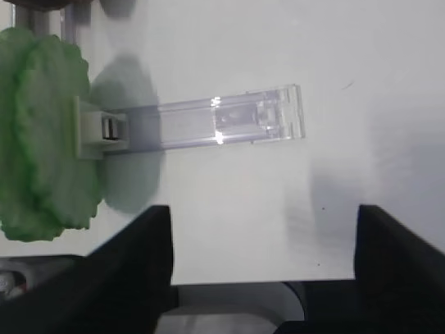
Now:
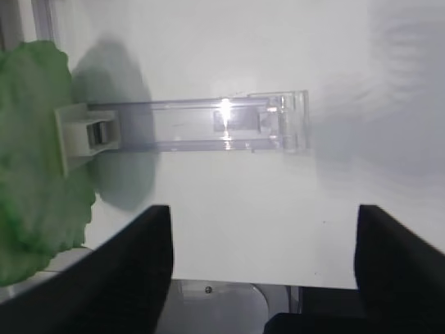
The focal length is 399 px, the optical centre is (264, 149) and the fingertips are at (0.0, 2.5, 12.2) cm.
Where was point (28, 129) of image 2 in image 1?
[52, 99]
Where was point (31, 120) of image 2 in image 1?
[55, 93]
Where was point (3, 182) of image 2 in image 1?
[26, 127]
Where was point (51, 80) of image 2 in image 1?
[74, 73]
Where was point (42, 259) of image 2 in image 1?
[48, 230]
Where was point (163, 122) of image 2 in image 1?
[169, 123]
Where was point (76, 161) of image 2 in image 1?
[88, 150]
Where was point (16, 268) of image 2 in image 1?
[24, 223]
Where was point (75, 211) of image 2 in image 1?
[83, 198]
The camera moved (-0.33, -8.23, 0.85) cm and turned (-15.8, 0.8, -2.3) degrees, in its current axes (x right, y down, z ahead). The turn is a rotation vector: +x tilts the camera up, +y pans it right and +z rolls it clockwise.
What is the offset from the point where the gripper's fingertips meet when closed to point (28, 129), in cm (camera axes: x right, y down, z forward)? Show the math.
In image 1: (52, 99)
Lens distortion: small
Corrected for the turn = (52, 99) rotated by (15.8, -0.8, 2.3) degrees = (32, -31)
Shift in y = -31 - 129 = -160 px
Pixels from centre = -31 - 149 = -180 px
Depth = (focal length × move down - pixels from centre × move ahead) / shift = (399 × (-8.23) - (-180) × 0.85) / (-160) = (-3283.77 - (-153)) / (-160) = -3130.77 / (-160) = 19.6 cm
Right of the camera = (x - centre x) × depth / focal length = (28 - 264) × 19.6 / 399 = -11.6 cm
Down from the camera = (y - centre y) × depth / focal length = (129 - 149) × 19.6 / 399 = -1.0 cm
From the fingertips = (right, down, depth) - fingertips = (-11.6, -1.0, 19.6) - (0.0, 2.5, 12.2) = (-11.6, -3.5, 7.4) cm
Between the fingers? no
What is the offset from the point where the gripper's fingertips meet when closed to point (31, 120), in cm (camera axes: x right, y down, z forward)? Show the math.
In image 1: (55, 93)
Lens distortion: small
Corrected for the turn = (55, 93) rotated by (15.8, -0.8, 2.3) degrees = (34, -38)
Shift in y = -38 - 120 = -158 px
Pixels from centre = -38 - 149 = -187 px
Depth = (focal length × move down - pixels from centre × move ahead) / shift = (399 × (-8.23) - (-187) × 0.85) / (-158) = (-3283.77 - (-158.95)) / (-158) = -3124.82 / (-158) = 19.8 cm
Right of the camera = (x - centre x) × depth / focal length = (31 - 264) × 19.8 / 399 = -11.6 cm
Down from the camera = (y - centre y) × depth / focal length = (120 - 149) × 19.8 / 399 = -1.4 cm
From the fingertips = (right, down, depth) - fingertips = (-11.6, -1.4, 19.8) - (0.0, 2.5, 12.2) = (-11.6, -3.9, 7.6) cm
Between the fingers? no
